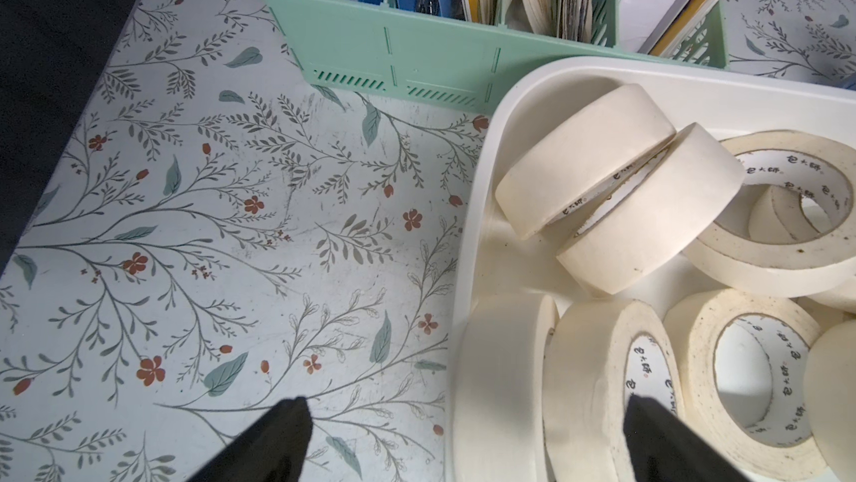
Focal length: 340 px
[request] Would a gripper nudging the upright rolls seen at (585, 393) straight to the image's vertical midline push it left or right?
[reply] left
[request] In the camera image, does the upright rolls seen at (585, 393) fail to be on the gripper's left?
[reply] yes
